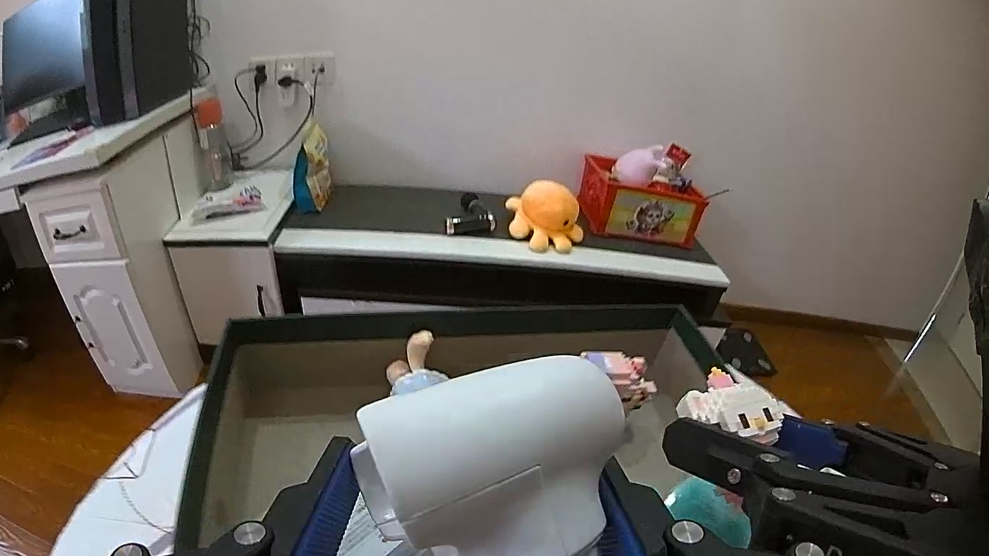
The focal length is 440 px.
If a ripple spread out evenly in all directions from the camera, which object would it pass second, the orange plush octopus or the white figurine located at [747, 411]?
the orange plush octopus

If the screen darkens row by row starting at the bottom, which of the orange plush octopus or the white figurine goes dark first?
the white figurine

If the image were mistakenly rotated a full 360 degrees, which side of centre would the white figurine land on, left or right?
right

Someone facing the camera is told to glance toward the white figurine. With 12 o'clock straight ahead, should they glance nearer 3 o'clock or 9 o'clock?
9 o'clock

